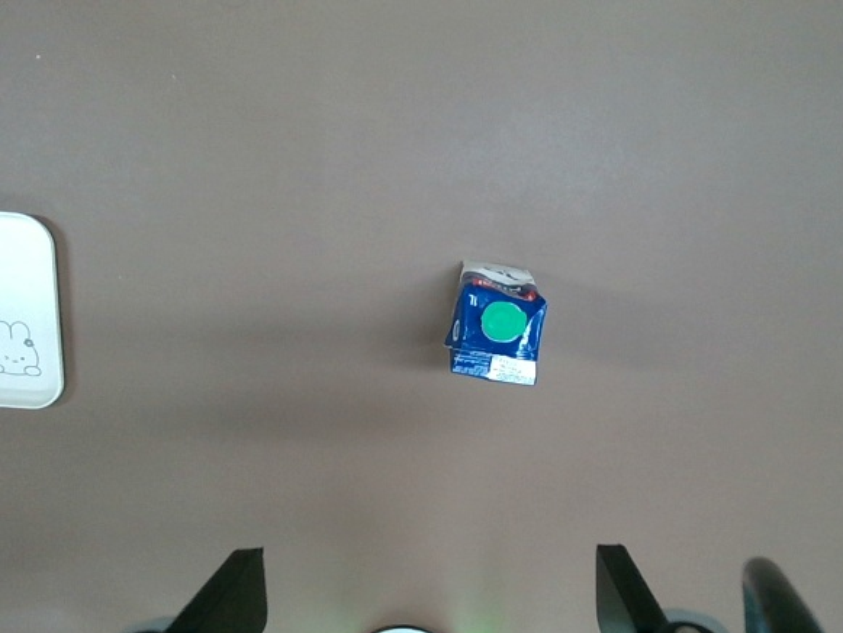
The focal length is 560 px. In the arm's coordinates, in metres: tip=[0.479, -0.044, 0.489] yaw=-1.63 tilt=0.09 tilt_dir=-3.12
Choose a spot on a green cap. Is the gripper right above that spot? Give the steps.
Green cap: pixel (504, 323)
Spot straight below the gripper: (447, 346)
Gap right in the picture ≈ 0.045 m
Gap up in the picture ≈ 0.022 m
Picture right, in the arm's axes = (cos(yaw), sin(yaw)) = (cos(-1.63), sin(-1.63)) = (-0.059, -0.998)
Picture up, in the arm's axes = (-sin(yaw), cos(yaw)) = (0.998, -0.059)
Move = gap right * picture right + gap up * picture up = 0.045 * (-0.059, -0.998) + 0.022 * (0.998, -0.059) = (0.019, -0.046) m
Goal = tip + move = (0.479, -0.044) + (0.019, -0.046) = (0.498, -0.090) m
Distance to move = sqrt(0.019^2 + (-0.046)^2) = 0.050 m
Lined up (within 0.02 m)? 0.050 >= 0.02, so no
